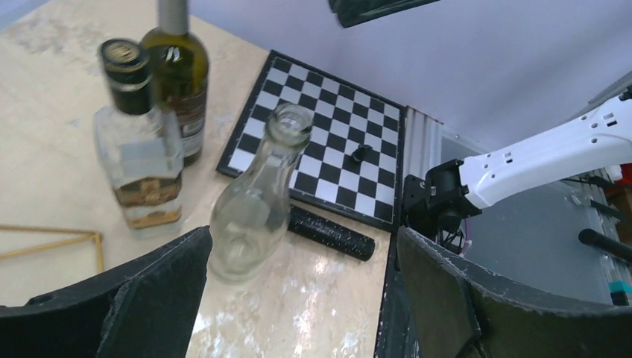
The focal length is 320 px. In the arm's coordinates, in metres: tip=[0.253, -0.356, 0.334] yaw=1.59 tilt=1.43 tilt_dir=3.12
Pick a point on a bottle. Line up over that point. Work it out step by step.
Bottle: pixel (251, 210)
Going straight down, the gripper lands at: (236, 334)
Offset right in the picture ≈ -0.017 m, ignoring height (the point only appears right of the landing spot because of the viewpoint)
Offset up in the picture ≈ 0.071 m
Picture right, in the arm's axes = (cos(yaw), sin(yaw)) = (cos(1.59), sin(1.59)) = (-0.019, 1.000)
Picture up, in the arm's axes = (-sin(yaw), cos(yaw)) = (-1.000, -0.019)
Move = offset right × picture right + offset up × picture up = -0.017 × (-0.019, 1.000) + 0.071 × (-1.000, -0.019) = (-0.071, -0.018) m
Target = tip + move = (0.253, -0.356) + (-0.071, -0.018) = (0.182, -0.374) m
Distance to move = √((-0.071)² + (-0.018)²) = 0.073 m
Lined up before moving (within 0.02 m)? 0.073 ≥ 0.02, so no
